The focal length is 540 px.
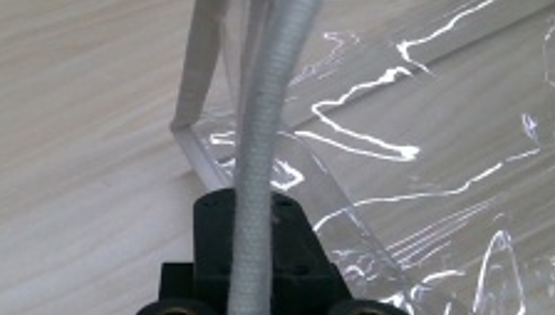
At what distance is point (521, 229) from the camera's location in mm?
266

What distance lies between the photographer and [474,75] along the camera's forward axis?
0.310m

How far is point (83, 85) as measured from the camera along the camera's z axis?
0.971 feet

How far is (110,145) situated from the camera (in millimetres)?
277

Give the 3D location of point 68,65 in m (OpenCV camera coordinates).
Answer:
(-0.121, -0.053, 0.302)

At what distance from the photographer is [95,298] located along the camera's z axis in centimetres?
23.7

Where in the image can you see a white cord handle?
(253, 219)

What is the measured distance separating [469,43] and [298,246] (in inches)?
10.17

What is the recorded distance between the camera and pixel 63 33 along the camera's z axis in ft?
1.031

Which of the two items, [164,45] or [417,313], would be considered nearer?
[417,313]

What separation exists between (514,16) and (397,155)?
0.381 feet

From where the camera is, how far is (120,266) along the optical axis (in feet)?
0.805

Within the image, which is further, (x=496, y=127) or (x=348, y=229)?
(x=496, y=127)

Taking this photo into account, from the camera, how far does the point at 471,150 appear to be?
0.286 meters

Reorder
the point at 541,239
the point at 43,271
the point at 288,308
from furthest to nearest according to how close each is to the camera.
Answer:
1. the point at 541,239
2. the point at 43,271
3. the point at 288,308

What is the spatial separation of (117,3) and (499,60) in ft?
0.720

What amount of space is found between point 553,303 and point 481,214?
4.8 centimetres

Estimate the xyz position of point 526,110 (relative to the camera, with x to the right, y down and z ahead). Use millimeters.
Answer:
(125, -23, 300)
